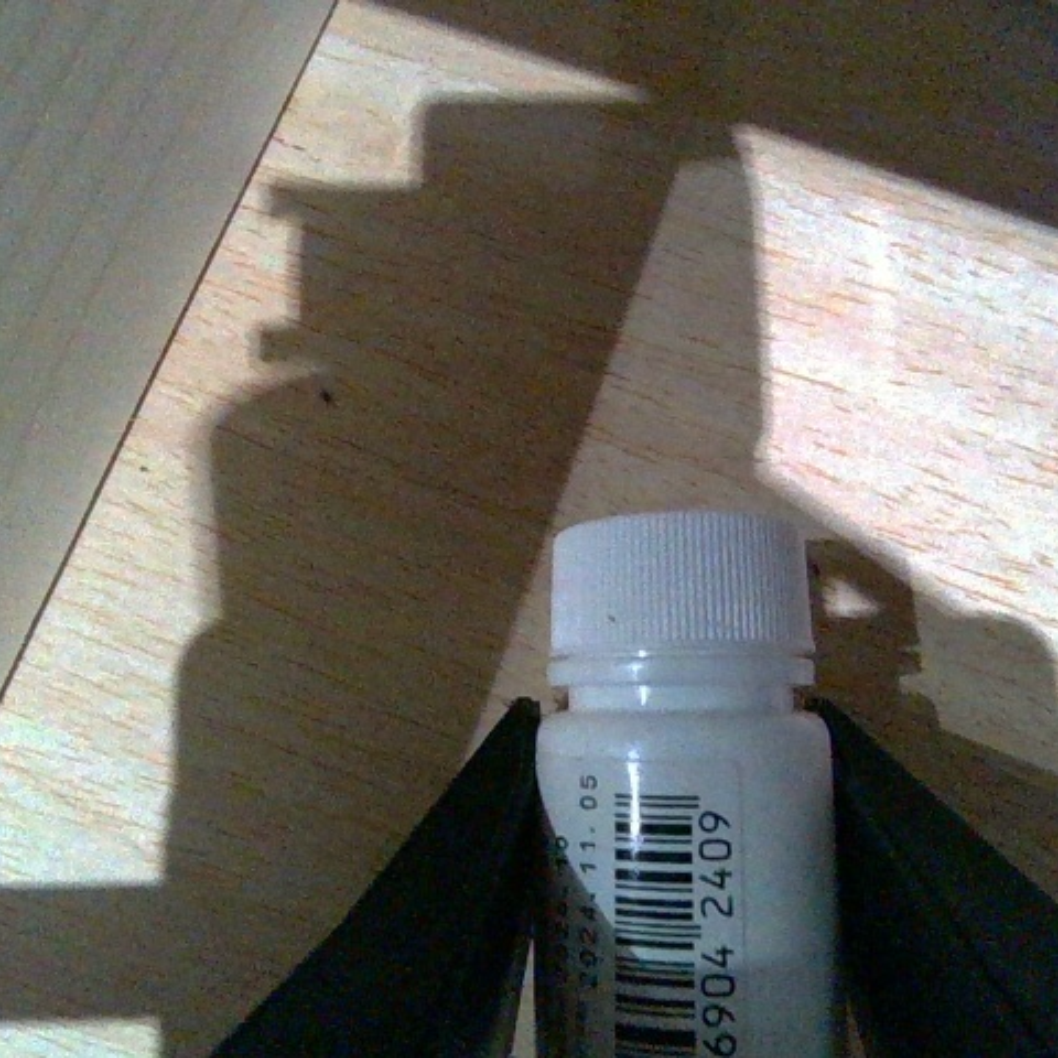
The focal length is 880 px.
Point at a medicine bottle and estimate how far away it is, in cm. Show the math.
Position in the image: (684, 860)
Opposite edges: (538, 783), (832, 783)
Apparent size = 832 - 538 = 294 px
Actual size: about 2.8 cm
Depth = focal length * actual size / apparent size = 880 * 2.8 / 294 = 8.4 cm
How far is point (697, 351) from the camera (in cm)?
12.2
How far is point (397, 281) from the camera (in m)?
0.12
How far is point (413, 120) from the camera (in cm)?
13.0
